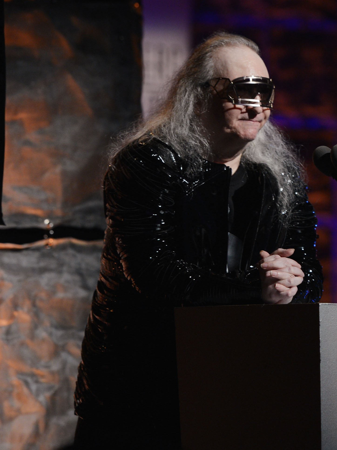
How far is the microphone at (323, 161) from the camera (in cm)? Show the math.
Opposite edges: (321, 145), (328, 176)
Real span parallel to the image plane ≈ 7.0 cm
Apparent span = √((328 − 321)² + (176 − 145)²) = 32 px
Focal length ≈ 3990 px
Depth = focal length × real span ÷ apparent span = 3990 × 7.0 ÷ 32 = 872.8 cm
